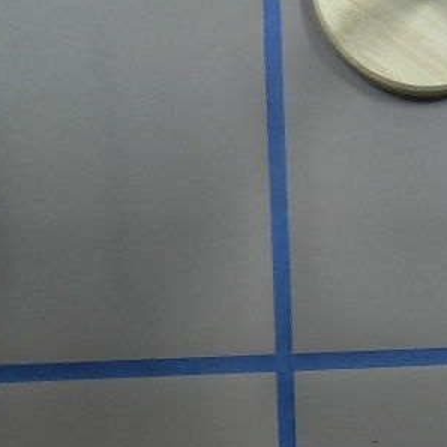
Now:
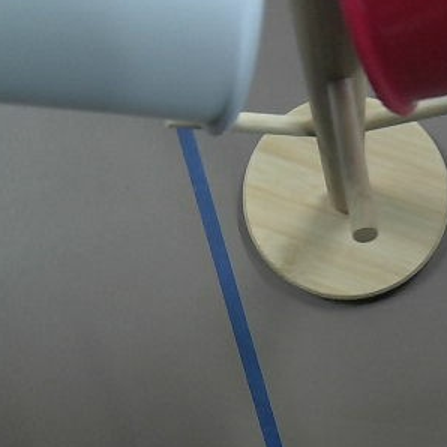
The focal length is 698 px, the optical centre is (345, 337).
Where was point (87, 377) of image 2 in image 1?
[92, 102]
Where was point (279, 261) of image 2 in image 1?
[336, 27]
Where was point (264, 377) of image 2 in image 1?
[287, 152]
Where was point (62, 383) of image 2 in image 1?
[61, 101]
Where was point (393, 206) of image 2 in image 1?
out of view
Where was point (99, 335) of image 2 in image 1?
[116, 60]
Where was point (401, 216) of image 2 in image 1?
out of view
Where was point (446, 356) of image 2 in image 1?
out of view
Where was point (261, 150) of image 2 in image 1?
out of view
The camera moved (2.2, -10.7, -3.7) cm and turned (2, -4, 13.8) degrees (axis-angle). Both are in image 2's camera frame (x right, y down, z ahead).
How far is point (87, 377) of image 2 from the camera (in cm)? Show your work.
Match in image 1: (92, 102)
Lens distortion: small
With the camera's turn undone = (92, 102) rotated by (-2, 4, -13.8) degrees = (104, 193)
Disparity in y = 193 − 377 = -184 px
Pixels from centre = 193 − 337 = -144 px
Depth = (focal length × move down − pixels from centre × move ahead) / disparity = (698 × (-10.7) − (-144) × (-3.7)) / (-184) = (-7468.6 − 532.8) / (-184) = -8001.4 / (-184) = 43.5 cm
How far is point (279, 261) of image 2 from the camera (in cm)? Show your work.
Match in image 1: (336, 27)
Lens distortion: small
With the camera's turn undone = (336, 27) rotated by (-2, 4, -13.8) degrees = (314, 61)
Disparity in y = 61 − 261 = -200 px
Pixels from centre = 61 − 337 = -276 px
Depth = (focal length × move down − pixels from centre × move ahead) / disparity = (698 × (-10.7) − (-276) × (-3.7)) / (-200) = (-7468.6 − 1021.2) / (-200) = -8489.8 / (-200) = 42.4 cm
